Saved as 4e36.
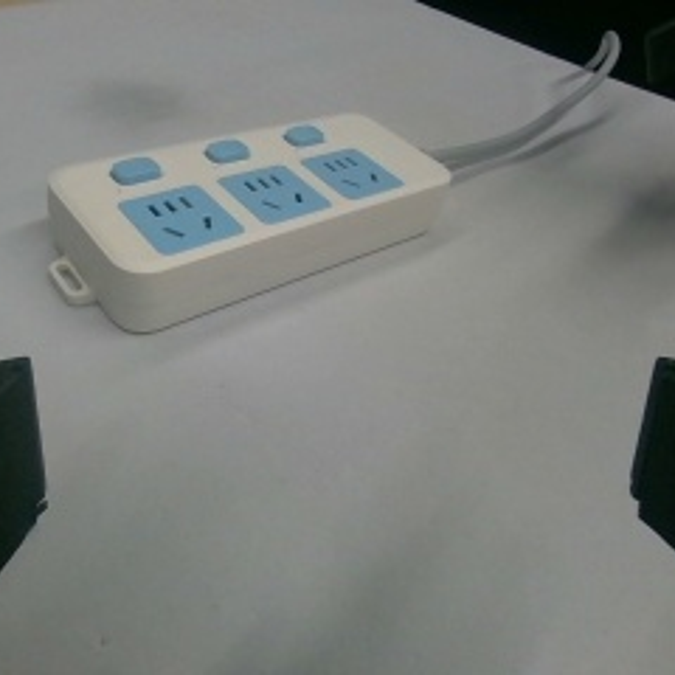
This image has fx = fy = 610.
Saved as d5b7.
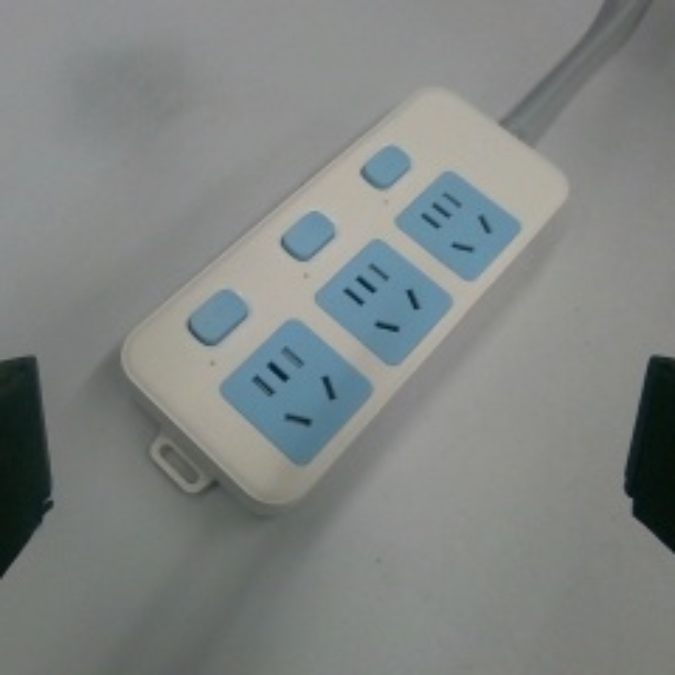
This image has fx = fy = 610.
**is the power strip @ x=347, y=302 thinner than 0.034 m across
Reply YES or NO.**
NO

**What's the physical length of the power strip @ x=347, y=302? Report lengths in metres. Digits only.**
0.174

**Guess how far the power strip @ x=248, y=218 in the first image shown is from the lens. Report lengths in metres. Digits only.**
0.227

